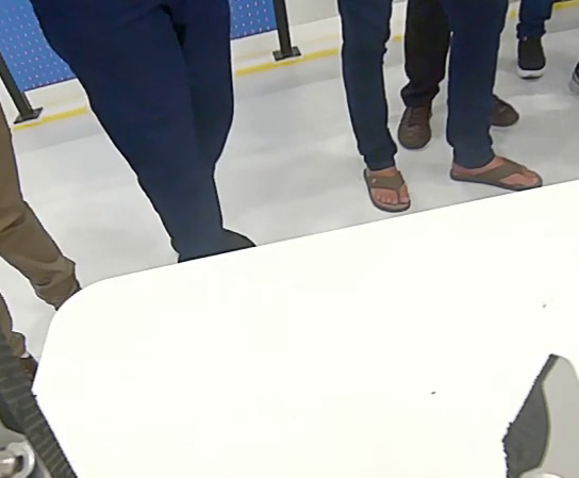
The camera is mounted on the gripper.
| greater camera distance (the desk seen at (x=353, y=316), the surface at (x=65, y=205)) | The surface at (x=65, y=205). |
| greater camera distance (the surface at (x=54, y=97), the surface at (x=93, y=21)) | The surface at (x=54, y=97). |
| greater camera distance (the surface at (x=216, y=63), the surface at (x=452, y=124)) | The surface at (x=452, y=124). |
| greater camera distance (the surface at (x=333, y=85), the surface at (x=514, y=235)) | The surface at (x=333, y=85). |
